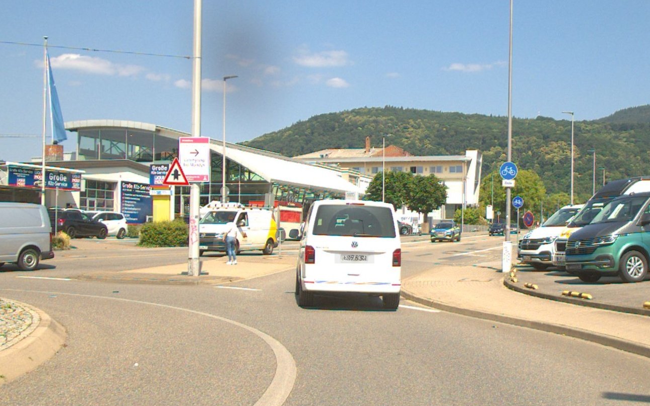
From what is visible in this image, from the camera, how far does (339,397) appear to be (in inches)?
276

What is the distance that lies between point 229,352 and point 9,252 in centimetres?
1753

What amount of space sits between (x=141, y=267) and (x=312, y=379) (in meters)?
20.1

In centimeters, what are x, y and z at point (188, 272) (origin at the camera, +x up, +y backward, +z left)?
(-205, -2545, 421)

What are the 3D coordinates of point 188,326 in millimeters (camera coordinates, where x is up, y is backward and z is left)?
(-1615, -11256, 1855)

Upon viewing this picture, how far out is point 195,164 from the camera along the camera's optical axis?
75.5 ft

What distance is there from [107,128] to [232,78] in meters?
36.7

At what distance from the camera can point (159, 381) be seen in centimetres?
752

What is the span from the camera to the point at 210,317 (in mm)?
12604

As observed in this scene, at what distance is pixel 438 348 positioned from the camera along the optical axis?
1016cm

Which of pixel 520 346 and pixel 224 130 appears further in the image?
pixel 224 130

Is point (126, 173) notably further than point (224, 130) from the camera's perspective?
Yes

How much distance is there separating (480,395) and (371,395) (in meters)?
1.03

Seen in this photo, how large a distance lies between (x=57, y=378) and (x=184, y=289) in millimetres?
11707

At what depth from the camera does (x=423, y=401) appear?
23.1 feet

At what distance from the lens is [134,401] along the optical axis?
6626 millimetres

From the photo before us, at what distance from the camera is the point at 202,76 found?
76.9 feet

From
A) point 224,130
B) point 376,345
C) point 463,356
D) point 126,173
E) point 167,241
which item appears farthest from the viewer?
point 126,173

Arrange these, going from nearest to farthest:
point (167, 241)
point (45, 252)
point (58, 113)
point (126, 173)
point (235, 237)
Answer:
point (45, 252) < point (235, 237) < point (58, 113) < point (167, 241) < point (126, 173)

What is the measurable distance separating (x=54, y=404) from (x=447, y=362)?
431 cm

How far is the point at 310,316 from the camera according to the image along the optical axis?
44.7 ft

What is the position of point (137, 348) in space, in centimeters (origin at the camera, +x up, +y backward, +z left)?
(-155, -922, 208)

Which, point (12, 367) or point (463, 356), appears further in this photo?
point (463, 356)
